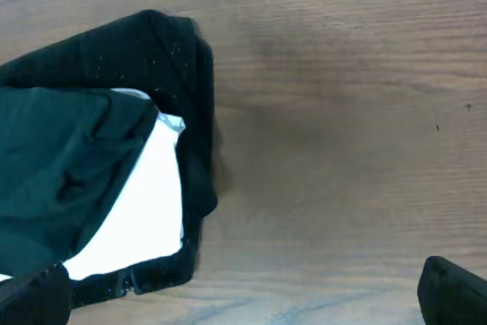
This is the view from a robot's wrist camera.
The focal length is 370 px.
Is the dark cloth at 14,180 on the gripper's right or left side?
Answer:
Left
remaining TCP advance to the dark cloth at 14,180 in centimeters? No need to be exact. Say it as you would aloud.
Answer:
Thirteen centimetres
